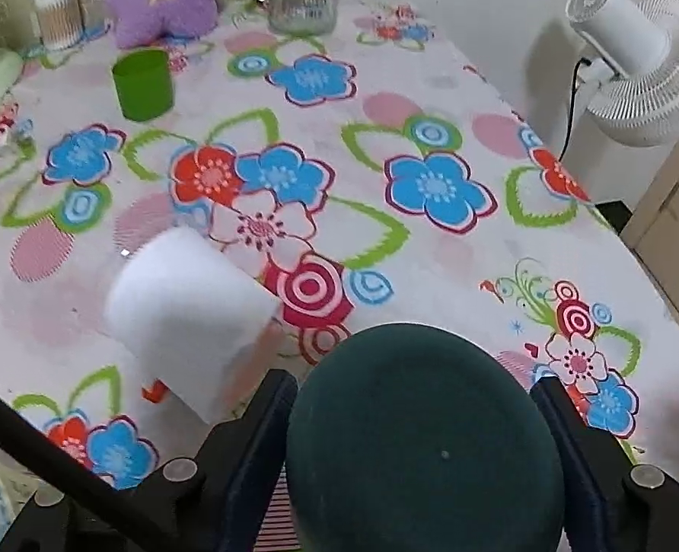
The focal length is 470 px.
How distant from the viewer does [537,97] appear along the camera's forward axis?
828mm

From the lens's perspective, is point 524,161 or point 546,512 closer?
point 546,512

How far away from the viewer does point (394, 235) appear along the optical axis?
11.86 inches

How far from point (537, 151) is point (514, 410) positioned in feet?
1.110

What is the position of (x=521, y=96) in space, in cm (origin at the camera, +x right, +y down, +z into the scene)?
(34.9, -35.2, 81.5)

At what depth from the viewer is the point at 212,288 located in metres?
0.197

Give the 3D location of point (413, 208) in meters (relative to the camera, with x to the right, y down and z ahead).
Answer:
(0.051, -0.047, 0.317)

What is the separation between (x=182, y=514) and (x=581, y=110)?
2.598ft

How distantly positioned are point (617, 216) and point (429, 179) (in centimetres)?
128.6

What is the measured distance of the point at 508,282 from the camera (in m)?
0.282

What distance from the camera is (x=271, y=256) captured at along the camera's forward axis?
28.6 cm

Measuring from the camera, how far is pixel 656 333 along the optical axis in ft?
0.860

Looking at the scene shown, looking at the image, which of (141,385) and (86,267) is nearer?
(141,385)

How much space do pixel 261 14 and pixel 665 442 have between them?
23.11 inches

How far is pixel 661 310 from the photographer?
0.899 ft

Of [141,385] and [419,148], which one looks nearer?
[141,385]

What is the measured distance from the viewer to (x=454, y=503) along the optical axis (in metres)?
0.078

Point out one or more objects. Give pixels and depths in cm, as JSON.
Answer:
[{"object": "white cup", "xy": [189, 315], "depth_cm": 18.9}, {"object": "dark teal cup", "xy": [425, 479], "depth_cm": 8.1}, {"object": "bench", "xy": [451, 262], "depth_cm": 29.0}]
